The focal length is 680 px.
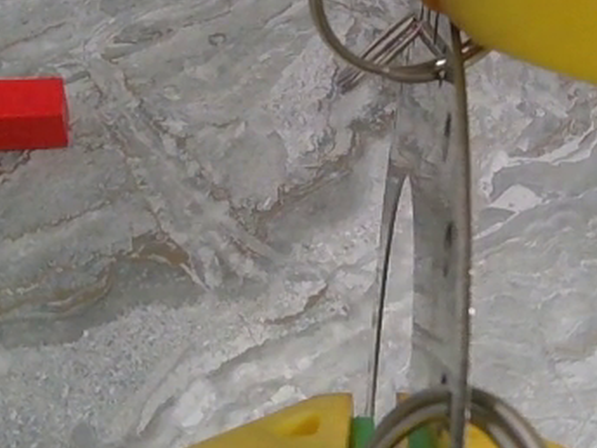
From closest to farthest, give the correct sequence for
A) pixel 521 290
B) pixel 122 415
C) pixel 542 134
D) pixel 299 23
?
pixel 122 415
pixel 521 290
pixel 542 134
pixel 299 23

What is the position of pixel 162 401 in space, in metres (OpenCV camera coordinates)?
(-0.063, 0.083, 0.333)

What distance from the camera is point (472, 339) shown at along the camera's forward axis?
36.8 cm

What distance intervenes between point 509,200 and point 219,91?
20.2 cm

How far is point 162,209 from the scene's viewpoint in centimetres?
39.5

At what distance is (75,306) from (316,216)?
139 mm

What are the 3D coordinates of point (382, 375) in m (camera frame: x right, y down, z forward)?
(0.043, 0.077, 0.351)

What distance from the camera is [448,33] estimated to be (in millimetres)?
63

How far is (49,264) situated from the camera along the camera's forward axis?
36.8 centimetres

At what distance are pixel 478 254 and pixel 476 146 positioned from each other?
0.088 meters

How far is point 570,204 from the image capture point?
432 mm

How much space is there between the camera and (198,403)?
0.334 metres

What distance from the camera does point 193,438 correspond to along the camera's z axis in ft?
1.066

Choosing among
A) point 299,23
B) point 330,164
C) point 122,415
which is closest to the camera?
point 122,415

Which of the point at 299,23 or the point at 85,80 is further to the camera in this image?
the point at 299,23

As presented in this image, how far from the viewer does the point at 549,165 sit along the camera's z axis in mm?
449

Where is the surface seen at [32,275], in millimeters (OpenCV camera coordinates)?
(-135, 26, 363)

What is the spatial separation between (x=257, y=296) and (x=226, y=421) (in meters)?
0.068

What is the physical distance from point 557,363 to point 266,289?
164 millimetres

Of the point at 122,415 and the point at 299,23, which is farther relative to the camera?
the point at 299,23

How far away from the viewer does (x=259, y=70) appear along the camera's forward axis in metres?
0.468

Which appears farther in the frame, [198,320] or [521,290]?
[521,290]

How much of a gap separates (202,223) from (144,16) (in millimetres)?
182
